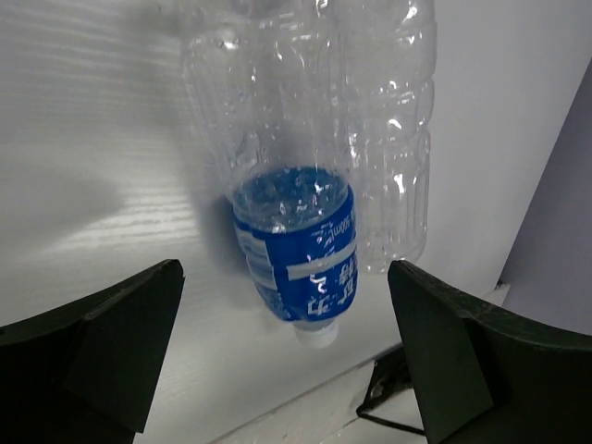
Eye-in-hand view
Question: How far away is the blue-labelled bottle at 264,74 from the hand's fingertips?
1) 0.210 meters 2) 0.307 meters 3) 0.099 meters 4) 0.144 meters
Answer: 3) 0.099 meters

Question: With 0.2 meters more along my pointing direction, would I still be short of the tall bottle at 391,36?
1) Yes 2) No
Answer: 2) No

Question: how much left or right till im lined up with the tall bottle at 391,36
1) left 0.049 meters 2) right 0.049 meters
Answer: 2) right 0.049 meters

